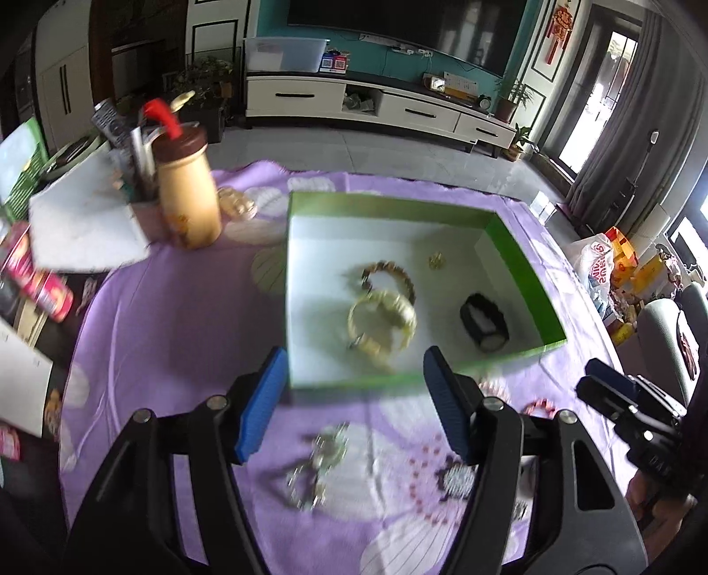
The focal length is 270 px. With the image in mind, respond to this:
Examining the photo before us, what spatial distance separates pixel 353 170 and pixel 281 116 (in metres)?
0.686

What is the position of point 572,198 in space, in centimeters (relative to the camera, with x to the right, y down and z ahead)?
(184.6, -69.0, 167.4)

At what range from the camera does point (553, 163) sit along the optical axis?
2.068 metres

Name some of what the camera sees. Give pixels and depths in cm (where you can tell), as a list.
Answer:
- tan bottle (188, 195): 23.9 cm
- cream bracelet (383, 323)
- brown bead bracelet (390, 277)
- black band (483, 322)
- plastic bag (598, 266)
- green box (513, 248): 30.3 cm

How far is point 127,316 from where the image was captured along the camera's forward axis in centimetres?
21.8

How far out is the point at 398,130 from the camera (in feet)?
5.561

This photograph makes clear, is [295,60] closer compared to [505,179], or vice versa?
[295,60]

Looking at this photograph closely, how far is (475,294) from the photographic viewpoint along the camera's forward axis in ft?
0.993

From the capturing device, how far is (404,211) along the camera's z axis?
1.038 feet

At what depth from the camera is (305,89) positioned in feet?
4.325

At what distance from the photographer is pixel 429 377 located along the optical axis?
0.108m

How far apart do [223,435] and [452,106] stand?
6.718 ft

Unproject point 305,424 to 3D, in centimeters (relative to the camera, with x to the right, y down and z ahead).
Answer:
(-4.1, 12.1, 20.3)

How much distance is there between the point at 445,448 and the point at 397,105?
6.014 ft

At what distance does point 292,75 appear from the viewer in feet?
4.020

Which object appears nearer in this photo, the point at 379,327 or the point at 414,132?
the point at 379,327

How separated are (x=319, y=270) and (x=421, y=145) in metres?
1.787

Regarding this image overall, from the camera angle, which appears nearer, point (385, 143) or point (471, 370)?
point (471, 370)
